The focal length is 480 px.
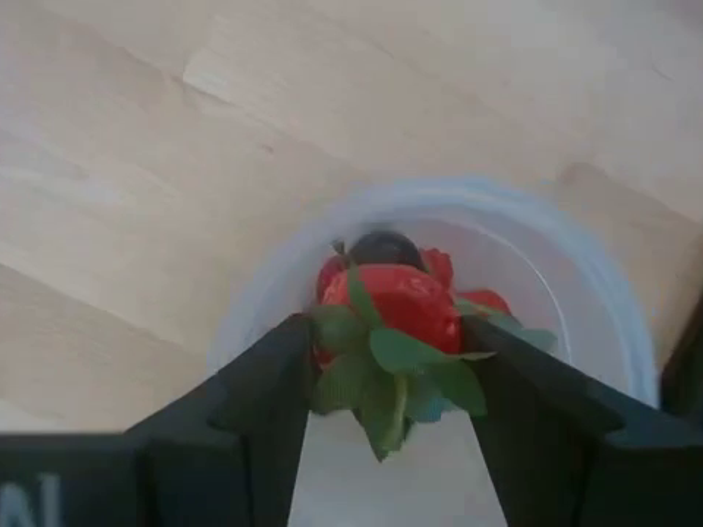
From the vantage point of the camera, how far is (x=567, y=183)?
0.192 metres

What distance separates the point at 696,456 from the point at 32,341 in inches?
7.94

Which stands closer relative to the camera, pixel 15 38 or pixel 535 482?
pixel 535 482

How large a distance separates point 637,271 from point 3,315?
251 mm

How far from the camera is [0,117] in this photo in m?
0.172

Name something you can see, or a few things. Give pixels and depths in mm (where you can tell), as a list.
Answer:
- tupperware [582,271]
- red strawberry [394,306]: 98 mm

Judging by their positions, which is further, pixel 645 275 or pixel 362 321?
pixel 645 275

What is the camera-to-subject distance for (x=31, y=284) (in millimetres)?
175

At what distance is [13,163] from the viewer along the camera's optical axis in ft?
0.567

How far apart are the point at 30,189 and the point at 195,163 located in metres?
0.062

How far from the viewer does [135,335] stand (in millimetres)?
179

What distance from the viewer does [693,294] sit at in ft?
0.657

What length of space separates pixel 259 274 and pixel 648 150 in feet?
0.539

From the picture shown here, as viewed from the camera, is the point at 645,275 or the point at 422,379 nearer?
the point at 422,379

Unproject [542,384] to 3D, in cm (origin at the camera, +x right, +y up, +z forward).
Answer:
(2.9, -1.8, 7.1)

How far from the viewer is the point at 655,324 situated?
200 mm

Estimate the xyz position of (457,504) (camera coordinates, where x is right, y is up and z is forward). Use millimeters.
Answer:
(43, -97, 190)

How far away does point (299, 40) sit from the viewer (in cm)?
17.9
